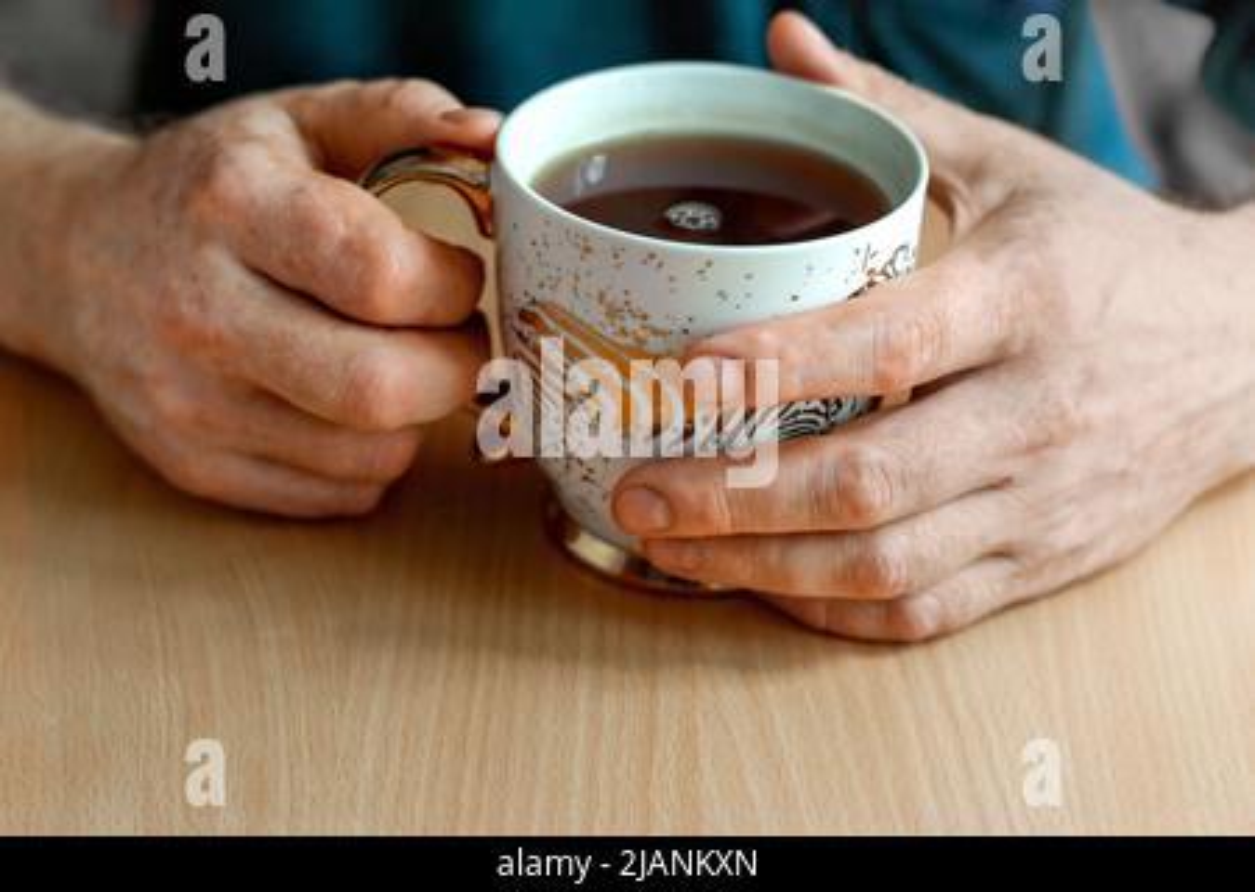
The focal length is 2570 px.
Verify: width of the ceramic mug near x=648, y=268 > 180mm? Answer in JSON.

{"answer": false}

How much length does the mug rim have in mm? Roughly is fine. Answer in JSON.

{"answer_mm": 88}

how far is it the mug rim near x=712, y=68 to the dark tea in mug near x=712, y=190
Answer in mm. Roughly is fine. Answer in JSON.

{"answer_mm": 31}

how long is the dark tea in mug near x=712, y=190
Answer in mm. Roughly is fine. Answer in JSON.

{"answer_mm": 74}

